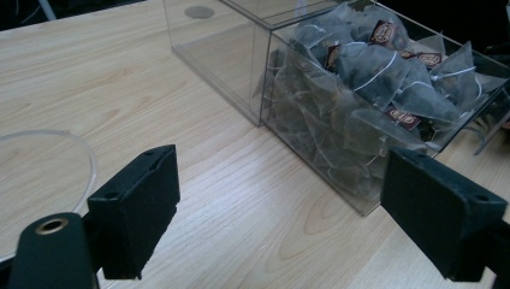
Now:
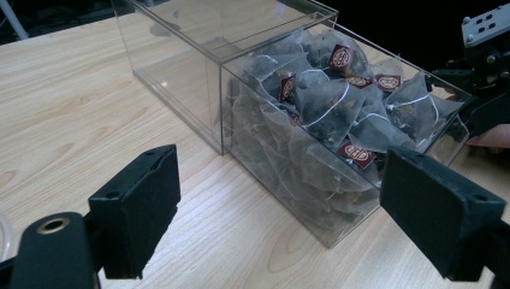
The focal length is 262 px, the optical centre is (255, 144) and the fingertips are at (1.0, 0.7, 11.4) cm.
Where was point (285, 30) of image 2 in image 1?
[328, 5]
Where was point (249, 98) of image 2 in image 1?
[293, 67]
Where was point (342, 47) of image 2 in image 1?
[384, 23]
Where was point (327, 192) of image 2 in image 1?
[368, 156]
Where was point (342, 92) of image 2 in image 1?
[388, 59]
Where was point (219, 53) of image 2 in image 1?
[270, 21]
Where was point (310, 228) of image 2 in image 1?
[345, 196]
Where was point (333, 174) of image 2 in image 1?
[379, 134]
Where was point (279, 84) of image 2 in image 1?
[326, 52]
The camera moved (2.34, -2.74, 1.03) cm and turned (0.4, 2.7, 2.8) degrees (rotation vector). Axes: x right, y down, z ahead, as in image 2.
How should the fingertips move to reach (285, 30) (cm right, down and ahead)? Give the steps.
In image 1: (328, 5)
Lens distortion: small
With the camera's turn undone = (328, 5) rotated by (-0.4, -2.7, -2.8) degrees = (308, 6)
Parallax in y = 6 − 30 = -24 px
Pixels from centre = 6 − 144 = -138 px
Depth = (focal length × move down − pixels from centre × move ahead) / parallax = (262 × (-2.74) − (-138) × 1.03) / (-24) = (-717.88 − (-142.14)) / (-24) = -575.74 / (-24) = 24.0 cm
Right of the camera = (x − centre x) × depth / focal length = (285 − 255) × 24.0 / 262 = 2.7 cm
Down from the camera = (y − centre y) × depth / focal length = (30 − 144) × 24.0 / 262 = -10.4 cm
From the fingertips = (right, down, depth) − fingertips = (2.7, -10.4, 24.0) − (1.0, 0.7, 11.4) = (1.7, -11.1, 12.6) cm
Between the fingers? no
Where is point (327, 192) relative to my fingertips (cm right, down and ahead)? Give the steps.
In image 1: (368, 156)
Lens distortion: small
With the camera's turn undone = (368, 156) rotated by (-0.4, -2.7, -2.8) degrees = (354, 152)
Parallax in y = 152 − 192 = -40 px
Pixels from centre = 152 − 144 = 8 px
Depth = (focal length × move down − pixels from centre × move ahead) / parallax = (262 × (-2.74) − 8 × 1.03) / (-40) = (-717.88 − 8.24) / (-40) = -726.12 / (-40) = 18.2 cm
Right of the camera = (x − centre x) × depth / focal length = (327 − 255) × 18.2 / 262 = 5.0 cm
Down from the camera = (y − centre y) × depth / focal length = (192 − 144) × 18.2 / 262 = 3.3 cm
From the fingertips = (right, down, depth) − fingertips = (5.0, 3.3, 18.2) − (1.0, 0.7, 11.4) = (4.0, 2.6, 6.8) cm
Between the fingers? no
